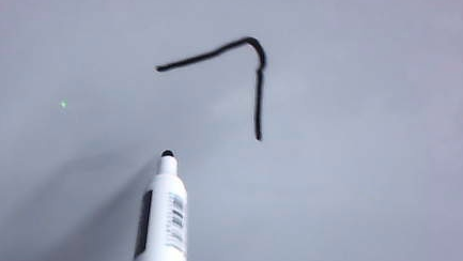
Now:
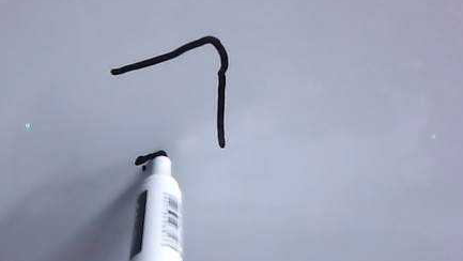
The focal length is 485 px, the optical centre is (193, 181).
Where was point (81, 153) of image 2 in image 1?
[126, 142]
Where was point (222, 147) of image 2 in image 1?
[259, 139]
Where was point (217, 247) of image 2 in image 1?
[249, 232]
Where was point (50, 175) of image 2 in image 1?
[97, 162]
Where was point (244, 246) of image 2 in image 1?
[274, 231]
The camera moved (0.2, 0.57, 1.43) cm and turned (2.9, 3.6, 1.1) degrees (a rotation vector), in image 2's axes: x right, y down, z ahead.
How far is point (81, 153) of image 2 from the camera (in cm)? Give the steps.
In image 1: (126, 142)
Lens distortion: small
With the camera's turn undone = (126, 142) rotated by (-2.9, -3.6, -1.1) degrees = (94, 168)
Parallax in y = 168 - 153 = 15 px
Pixels from centre = 168 - 181 = -13 px
Depth = (focal length × move down - pixels from centre × move ahead) / parallax = (485 × 0.57 - (-13) × 1.43) / 15 = (276.45 - (-18.59)) / 15 = 295.04 / 15 = 19.7 cm
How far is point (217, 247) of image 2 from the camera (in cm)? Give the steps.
In image 1: (249, 232)
Lens distortion: small
With the camera's turn undone = (249, 232) rotated by (-2.9, -3.6, -1.1) degrees = (220, 256)
Parallax in y = 256 - 247 = 9 px, too small to triangulate
Depth by eye ≈ 19.4 cm
